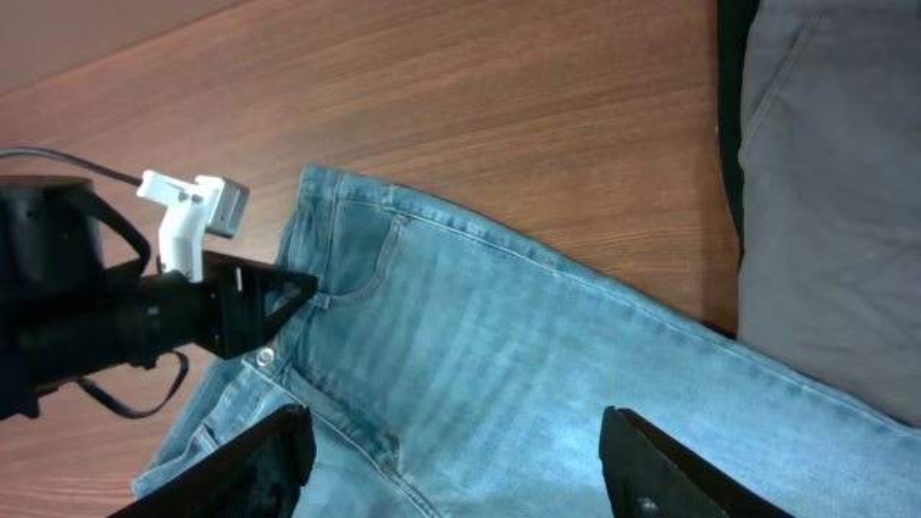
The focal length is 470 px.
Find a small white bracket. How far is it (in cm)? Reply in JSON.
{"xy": [189, 217], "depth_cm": 32.0}
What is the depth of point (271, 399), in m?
0.428
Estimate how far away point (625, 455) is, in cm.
8.4
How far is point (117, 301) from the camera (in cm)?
28.9
